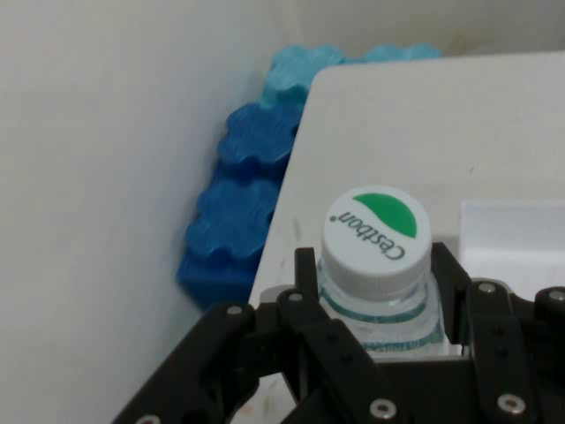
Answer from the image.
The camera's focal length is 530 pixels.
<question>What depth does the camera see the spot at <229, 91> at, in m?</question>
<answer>Its depth is about 0.852 m.</answer>
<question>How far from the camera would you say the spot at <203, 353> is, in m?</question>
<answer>Estimated at 0.126 m.</answer>
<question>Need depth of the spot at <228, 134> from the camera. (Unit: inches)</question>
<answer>30.1 in from the camera.</answer>
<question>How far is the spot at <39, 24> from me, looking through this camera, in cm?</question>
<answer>Looks like 48.0 cm.</answer>
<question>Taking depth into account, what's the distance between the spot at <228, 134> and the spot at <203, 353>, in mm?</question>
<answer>Close to 659 mm.</answer>
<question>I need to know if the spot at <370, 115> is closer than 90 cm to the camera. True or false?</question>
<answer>true</answer>
